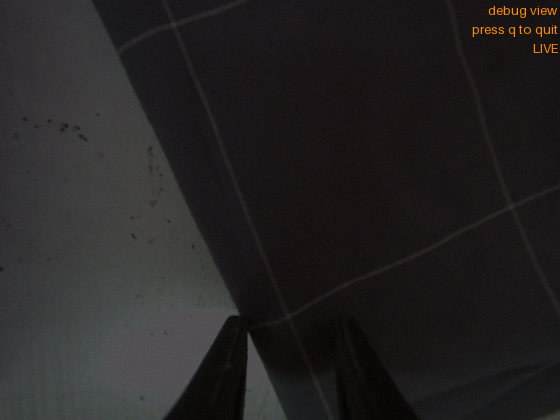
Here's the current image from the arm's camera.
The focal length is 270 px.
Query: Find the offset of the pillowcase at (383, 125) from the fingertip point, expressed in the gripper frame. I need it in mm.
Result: right 27 / up 63 / forward 25
